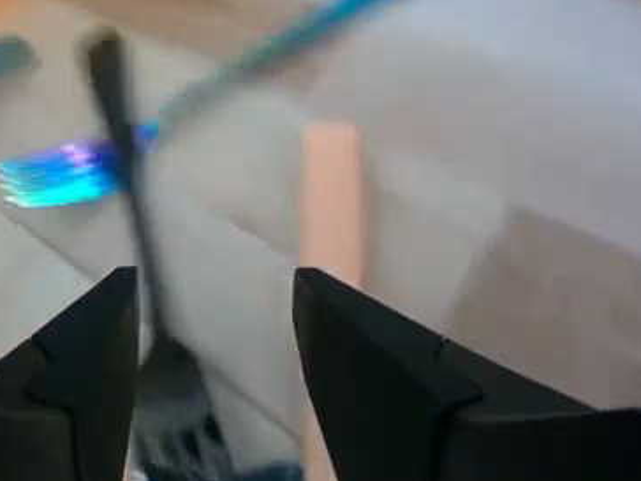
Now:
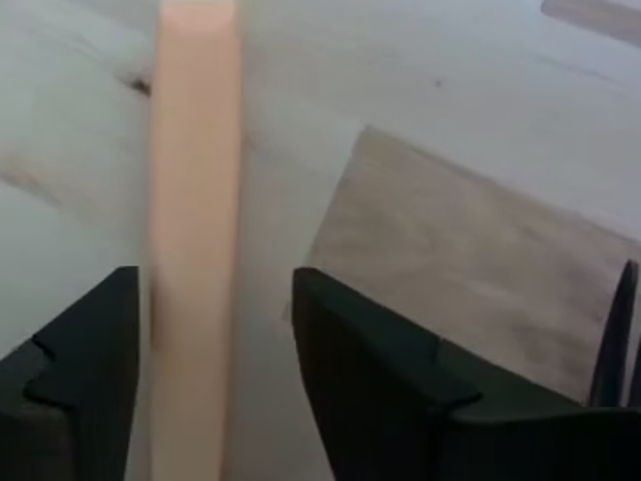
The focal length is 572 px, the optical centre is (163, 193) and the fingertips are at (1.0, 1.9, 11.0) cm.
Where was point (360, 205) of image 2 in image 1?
[505, 263]
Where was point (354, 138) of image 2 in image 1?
[501, 210]
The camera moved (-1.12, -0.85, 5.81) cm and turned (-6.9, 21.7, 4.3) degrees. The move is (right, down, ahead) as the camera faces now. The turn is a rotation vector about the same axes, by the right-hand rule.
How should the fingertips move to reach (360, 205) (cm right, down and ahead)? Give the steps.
Same point in image 1: (505, 263)
Lens distortion: small
Corrected for the turn = (505, 263) rotated by (6.9, -21.7, -4.3) degrees = (256, 174)
Parallax in x = 256 - 360 = -104 px
Pixels from centre = 256 - 163 = 93 px
Depth = (focal length * move right - pixels from centre * move ahead) / parallax = (572 * (-1.12) - 93 * 5.81) / (-104) = (-640.64 - 540.33) / (-104) = -1180.97 / (-104) = 11.4 cm
Right of the camera = (x - centre x) * depth / focal length = (360 - 163) * 11.4 / 572 = 3.9 cm
Down from the camera = (y - centre y) * depth / focal length = (205 - 193) * 11.4 / 572 = 0.2 cm
Offset = (right, down, depth) - fingertips = (3.9, 0.2, 11.4) - (1.0, 1.9, 11.0) = (2.9, -1.7, 0.4) cm
Would the fingertips close on that exact spot? maybe
